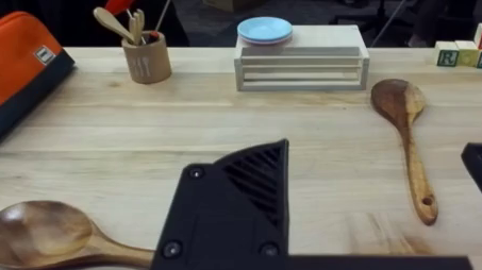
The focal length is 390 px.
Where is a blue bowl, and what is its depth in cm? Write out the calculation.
Position in the image: (264, 29)
Edges: (237, 29), (292, 29)
Size in the image = 292 - 237 = 55 px
Real size ~ 7.8 cm
Depth = focal length * real size / size in the image = 390 * 7.8 / 55 = 55.3 cm
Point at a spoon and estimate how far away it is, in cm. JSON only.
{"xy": [39, 236], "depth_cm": 32.9}
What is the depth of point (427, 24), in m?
2.334
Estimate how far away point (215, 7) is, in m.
3.183
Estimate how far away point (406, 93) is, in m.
0.524
